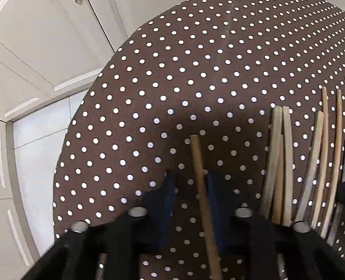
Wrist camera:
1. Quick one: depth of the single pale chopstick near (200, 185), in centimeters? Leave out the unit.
12.1
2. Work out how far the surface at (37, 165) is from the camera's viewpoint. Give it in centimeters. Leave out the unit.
84.5
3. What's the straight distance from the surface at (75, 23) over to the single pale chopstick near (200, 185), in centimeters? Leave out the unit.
59.0
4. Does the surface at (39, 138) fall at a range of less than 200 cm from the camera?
Yes.
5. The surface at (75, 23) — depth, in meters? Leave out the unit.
0.450
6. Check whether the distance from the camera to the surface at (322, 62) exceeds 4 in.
Yes.
